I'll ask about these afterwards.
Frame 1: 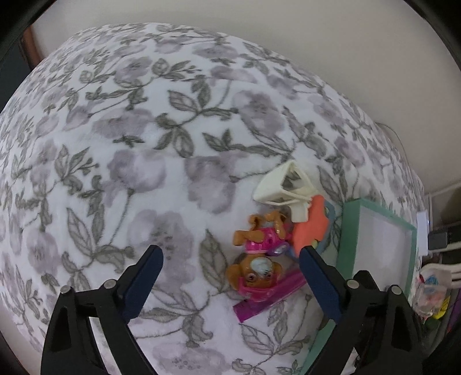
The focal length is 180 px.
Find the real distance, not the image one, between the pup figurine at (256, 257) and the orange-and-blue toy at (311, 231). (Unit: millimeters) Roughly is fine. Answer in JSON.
{"value_mm": 63}

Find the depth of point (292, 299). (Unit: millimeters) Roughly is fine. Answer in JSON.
{"value_mm": 158}

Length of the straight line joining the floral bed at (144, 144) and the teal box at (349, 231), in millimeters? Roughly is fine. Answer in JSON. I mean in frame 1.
{"value_mm": 248}

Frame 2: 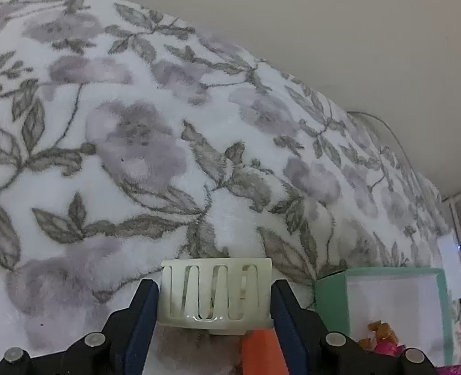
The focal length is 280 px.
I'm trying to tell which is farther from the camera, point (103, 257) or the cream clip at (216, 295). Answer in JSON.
{"value": "point (103, 257)"}

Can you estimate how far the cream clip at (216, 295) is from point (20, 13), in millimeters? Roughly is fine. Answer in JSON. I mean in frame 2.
{"value_mm": 309}

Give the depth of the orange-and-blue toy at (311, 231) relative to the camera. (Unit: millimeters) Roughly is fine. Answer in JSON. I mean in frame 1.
{"value_mm": 158}

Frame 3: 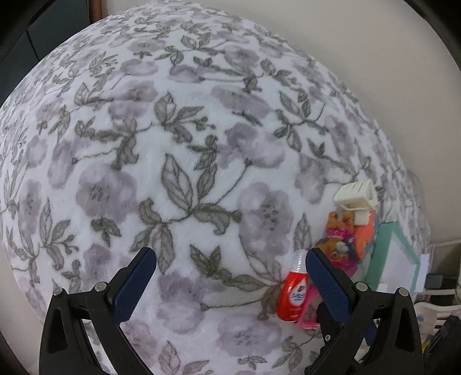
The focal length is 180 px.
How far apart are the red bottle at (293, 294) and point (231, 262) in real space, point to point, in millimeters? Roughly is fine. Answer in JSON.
{"value_mm": 69}

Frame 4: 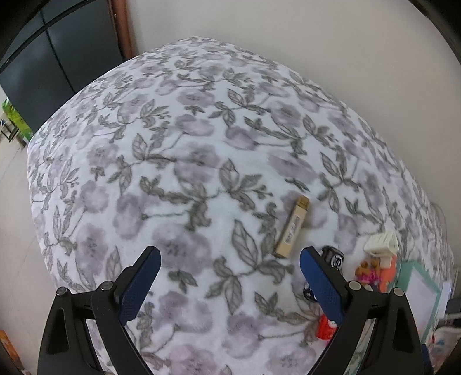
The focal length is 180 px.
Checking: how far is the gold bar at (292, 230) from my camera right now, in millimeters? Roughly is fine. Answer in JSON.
{"value_mm": 195}

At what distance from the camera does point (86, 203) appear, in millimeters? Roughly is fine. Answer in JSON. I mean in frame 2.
{"value_mm": 141}

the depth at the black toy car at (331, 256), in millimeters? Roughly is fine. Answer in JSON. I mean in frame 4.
{"value_mm": 178}

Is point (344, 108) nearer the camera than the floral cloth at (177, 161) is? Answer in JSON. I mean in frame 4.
{"value": false}

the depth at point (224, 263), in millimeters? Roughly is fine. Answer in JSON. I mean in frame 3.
{"value_mm": 156}

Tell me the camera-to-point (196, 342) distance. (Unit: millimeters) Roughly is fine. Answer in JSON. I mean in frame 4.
{"value_mm": 146}

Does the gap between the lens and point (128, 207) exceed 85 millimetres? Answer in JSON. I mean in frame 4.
{"value": true}

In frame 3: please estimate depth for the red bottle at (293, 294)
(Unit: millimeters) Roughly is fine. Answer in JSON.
{"value_mm": 146}

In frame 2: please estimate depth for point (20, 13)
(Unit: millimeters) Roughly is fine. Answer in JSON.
{"value_mm": 180}

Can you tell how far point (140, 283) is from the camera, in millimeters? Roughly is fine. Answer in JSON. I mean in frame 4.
{"value_mm": 79}

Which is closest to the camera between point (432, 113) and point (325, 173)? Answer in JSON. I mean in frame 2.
{"value": "point (325, 173)"}

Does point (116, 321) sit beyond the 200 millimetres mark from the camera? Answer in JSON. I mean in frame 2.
{"value": false}

